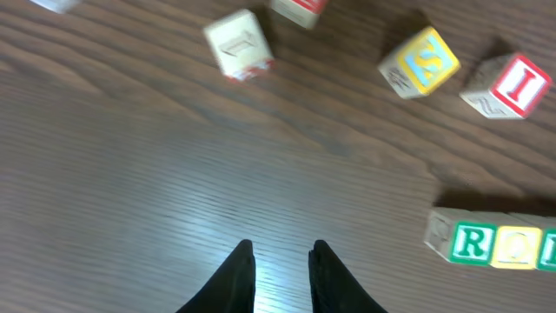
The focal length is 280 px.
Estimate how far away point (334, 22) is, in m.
0.195
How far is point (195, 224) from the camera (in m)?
0.211
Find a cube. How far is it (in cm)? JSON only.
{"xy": [421, 63], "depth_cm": 17.1}
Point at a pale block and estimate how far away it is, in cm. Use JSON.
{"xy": [234, 35], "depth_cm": 16.4}
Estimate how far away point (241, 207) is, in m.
0.210
